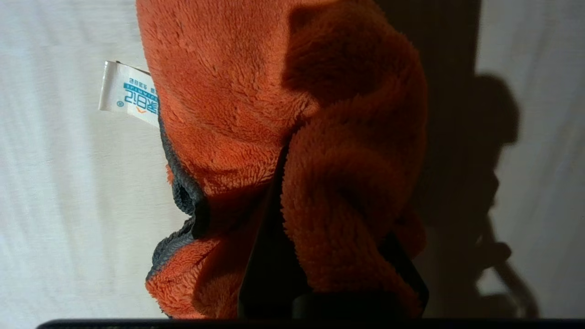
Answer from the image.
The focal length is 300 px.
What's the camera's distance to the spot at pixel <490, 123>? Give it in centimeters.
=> I'd say 12.6 centimetres.
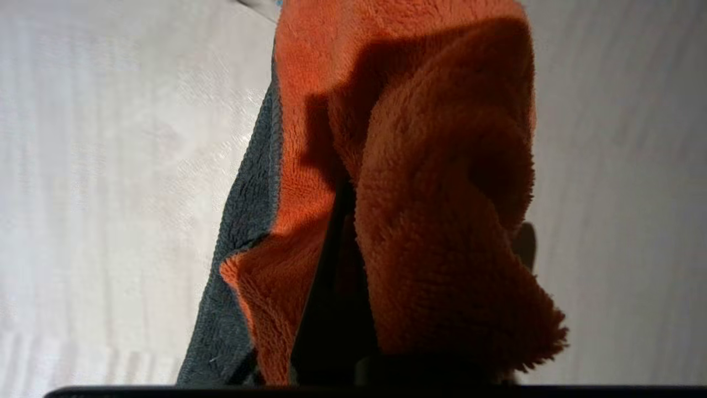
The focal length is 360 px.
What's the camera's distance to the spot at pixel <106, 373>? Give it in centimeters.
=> I'd say 17.3 centimetres.
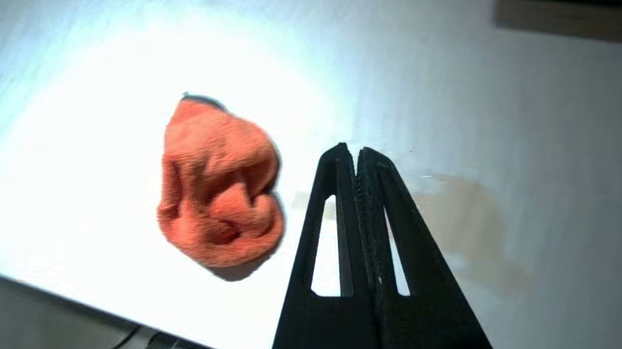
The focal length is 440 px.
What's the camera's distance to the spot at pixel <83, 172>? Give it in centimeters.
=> I'd say 45.6 centimetres.
